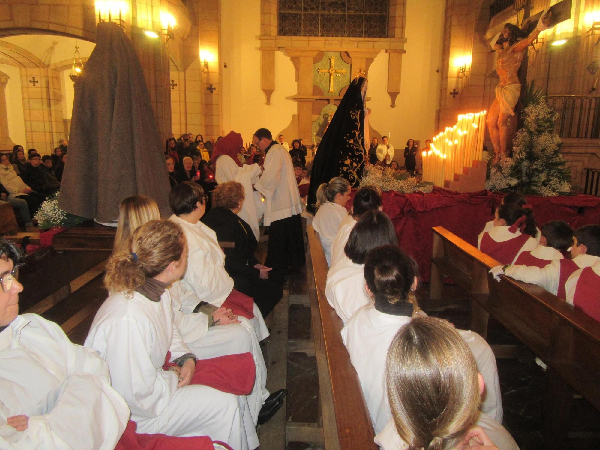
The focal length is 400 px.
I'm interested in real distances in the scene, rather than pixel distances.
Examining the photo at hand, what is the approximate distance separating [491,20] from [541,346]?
39.8 feet

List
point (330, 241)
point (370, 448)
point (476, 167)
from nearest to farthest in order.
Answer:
point (370, 448) < point (330, 241) < point (476, 167)

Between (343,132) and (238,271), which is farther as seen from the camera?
(343,132)

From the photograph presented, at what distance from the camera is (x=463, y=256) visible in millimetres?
3629

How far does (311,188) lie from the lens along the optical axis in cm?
488

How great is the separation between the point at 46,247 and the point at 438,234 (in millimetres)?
3394

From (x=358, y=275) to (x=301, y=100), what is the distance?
13098mm

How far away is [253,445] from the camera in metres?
2.07

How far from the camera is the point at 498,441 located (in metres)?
1.40

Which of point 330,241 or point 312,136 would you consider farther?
point 312,136

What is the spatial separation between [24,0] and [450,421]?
323 inches

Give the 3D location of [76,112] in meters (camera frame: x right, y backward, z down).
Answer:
(-1.45, -2.61, -0.73)

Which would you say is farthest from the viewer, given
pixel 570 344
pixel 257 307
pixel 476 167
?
pixel 476 167

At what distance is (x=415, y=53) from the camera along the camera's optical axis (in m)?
14.3

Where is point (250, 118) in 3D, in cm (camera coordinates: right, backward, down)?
(-177, -1442, -380)

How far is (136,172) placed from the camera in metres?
2.72

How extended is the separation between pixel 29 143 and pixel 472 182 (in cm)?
1351

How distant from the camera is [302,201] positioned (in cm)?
555

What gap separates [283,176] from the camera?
482 cm

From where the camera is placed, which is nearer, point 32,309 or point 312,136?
point 32,309

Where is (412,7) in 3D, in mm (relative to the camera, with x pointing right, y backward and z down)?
(3941, -14039, -7604)

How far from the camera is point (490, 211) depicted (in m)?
4.61

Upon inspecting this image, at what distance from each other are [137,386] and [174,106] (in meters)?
11.6
